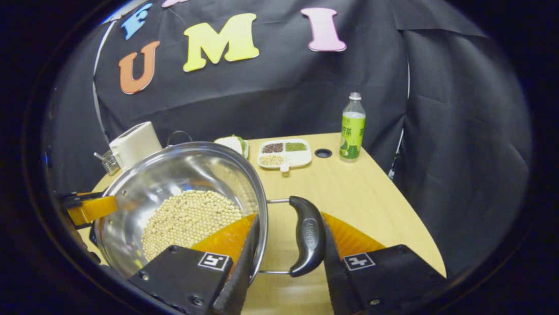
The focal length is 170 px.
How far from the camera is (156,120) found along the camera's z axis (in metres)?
0.660

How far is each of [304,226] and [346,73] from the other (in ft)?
2.427

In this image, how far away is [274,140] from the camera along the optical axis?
57.8 centimetres

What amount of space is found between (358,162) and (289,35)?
0.649 m

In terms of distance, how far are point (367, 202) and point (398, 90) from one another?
0.695 m

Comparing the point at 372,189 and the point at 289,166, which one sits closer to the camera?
the point at 372,189

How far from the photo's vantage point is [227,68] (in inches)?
23.48

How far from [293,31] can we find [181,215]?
0.806 metres

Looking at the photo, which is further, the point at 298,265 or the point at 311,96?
the point at 311,96

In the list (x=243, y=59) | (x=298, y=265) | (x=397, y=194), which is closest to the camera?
(x=298, y=265)

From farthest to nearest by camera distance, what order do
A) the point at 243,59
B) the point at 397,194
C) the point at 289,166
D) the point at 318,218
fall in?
1. the point at 243,59
2. the point at 289,166
3. the point at 397,194
4. the point at 318,218

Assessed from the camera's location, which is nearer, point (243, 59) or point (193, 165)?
point (193, 165)

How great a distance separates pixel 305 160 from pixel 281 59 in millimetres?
500

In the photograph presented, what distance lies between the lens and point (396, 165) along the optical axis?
2.656 ft

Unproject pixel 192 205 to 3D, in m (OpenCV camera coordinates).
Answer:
(-0.140, 0.088, 0.228)

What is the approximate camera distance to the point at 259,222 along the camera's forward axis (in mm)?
125

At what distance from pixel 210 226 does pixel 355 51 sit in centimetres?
84.8

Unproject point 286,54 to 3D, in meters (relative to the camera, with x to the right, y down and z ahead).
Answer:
(0.024, -0.490, 0.567)

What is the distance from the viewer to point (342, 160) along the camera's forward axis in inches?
17.86

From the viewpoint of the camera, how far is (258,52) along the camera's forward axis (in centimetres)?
56.8

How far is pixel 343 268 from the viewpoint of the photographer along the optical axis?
0.203 ft

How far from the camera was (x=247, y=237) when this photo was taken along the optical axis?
0.101 m

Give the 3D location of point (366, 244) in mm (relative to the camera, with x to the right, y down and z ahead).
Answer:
(55, 65, 81)
